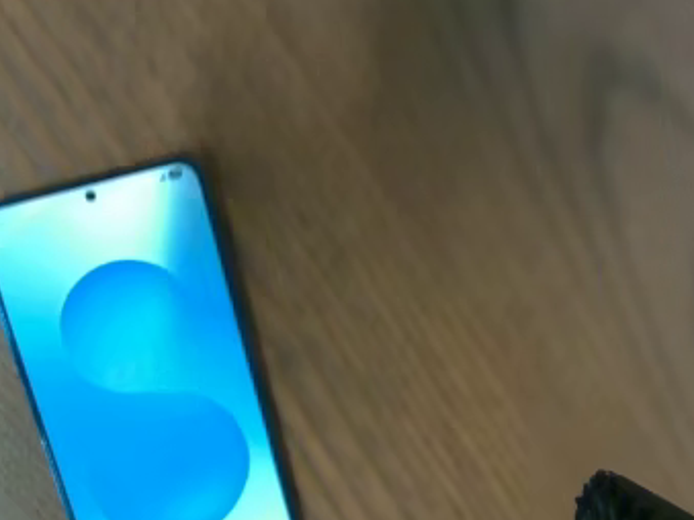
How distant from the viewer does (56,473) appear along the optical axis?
0.214 metres

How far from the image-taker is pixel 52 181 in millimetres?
211

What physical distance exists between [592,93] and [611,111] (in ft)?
0.041

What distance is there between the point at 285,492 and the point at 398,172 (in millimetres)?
128

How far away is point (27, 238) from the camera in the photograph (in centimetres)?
20.4

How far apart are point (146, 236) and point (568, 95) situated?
18.1 cm

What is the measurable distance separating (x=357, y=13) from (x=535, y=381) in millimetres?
168

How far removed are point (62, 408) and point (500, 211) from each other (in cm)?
18.3

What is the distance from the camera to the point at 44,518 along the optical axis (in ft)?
0.717

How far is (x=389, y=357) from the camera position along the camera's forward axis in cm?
26.5

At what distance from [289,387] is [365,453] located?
0.043 meters

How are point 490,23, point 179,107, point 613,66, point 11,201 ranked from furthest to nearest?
point 613,66 → point 490,23 → point 179,107 → point 11,201

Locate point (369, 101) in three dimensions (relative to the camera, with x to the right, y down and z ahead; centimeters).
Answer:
(0.8, -5.9, 25.2)

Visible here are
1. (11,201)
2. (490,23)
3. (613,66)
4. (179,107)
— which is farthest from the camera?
(613,66)

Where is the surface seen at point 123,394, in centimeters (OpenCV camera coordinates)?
(-7.7, 4.6, 21.9)

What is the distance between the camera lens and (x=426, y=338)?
0.271 metres

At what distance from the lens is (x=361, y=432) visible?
263mm

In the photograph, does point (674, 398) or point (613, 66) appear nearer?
point (613, 66)

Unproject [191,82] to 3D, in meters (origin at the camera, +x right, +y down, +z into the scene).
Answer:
(-0.054, -0.061, 0.226)

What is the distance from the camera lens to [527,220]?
0.929 feet

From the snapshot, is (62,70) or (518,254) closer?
(62,70)

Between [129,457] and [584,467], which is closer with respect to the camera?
[129,457]

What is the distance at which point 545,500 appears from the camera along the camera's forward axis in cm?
30.2
